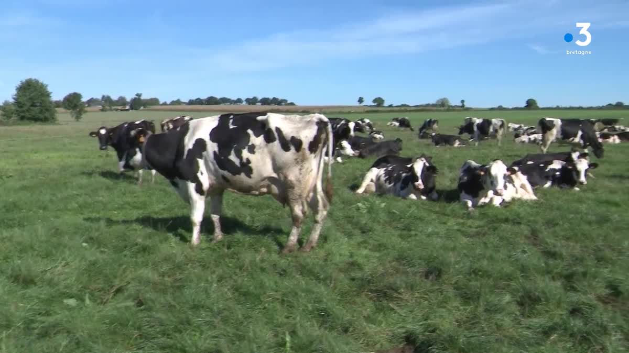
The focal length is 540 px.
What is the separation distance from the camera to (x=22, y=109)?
250 ft

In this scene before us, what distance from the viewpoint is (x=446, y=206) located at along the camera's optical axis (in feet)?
36.9

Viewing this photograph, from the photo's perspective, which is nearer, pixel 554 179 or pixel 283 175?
pixel 283 175

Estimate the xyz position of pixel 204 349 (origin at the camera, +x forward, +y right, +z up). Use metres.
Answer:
(4.68, -0.96, -1.51)

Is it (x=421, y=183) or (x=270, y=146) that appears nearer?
(x=270, y=146)

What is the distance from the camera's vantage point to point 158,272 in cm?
666

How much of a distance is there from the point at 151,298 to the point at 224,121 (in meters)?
3.62

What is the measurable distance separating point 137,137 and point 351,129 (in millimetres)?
13038

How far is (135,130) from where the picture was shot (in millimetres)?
14570

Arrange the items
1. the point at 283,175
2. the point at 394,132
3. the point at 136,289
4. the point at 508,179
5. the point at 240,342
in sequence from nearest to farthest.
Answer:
the point at 240,342, the point at 136,289, the point at 283,175, the point at 508,179, the point at 394,132

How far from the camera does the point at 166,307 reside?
5.51m

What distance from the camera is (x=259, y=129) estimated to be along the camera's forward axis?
26.6ft

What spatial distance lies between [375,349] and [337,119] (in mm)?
23748

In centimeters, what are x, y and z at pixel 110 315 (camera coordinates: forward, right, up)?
(523, -199, -136)

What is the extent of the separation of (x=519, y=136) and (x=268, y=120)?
2754cm

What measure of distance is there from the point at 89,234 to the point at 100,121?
66.0 metres

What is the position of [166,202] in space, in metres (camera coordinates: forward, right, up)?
(11.71, -3.22, -0.57)

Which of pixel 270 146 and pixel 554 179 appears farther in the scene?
pixel 554 179

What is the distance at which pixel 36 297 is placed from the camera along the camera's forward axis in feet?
18.4

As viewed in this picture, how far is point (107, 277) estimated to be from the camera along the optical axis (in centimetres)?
636

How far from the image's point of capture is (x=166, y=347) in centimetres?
479

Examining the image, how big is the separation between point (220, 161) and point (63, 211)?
445 cm

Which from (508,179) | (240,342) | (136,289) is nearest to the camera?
(240,342)
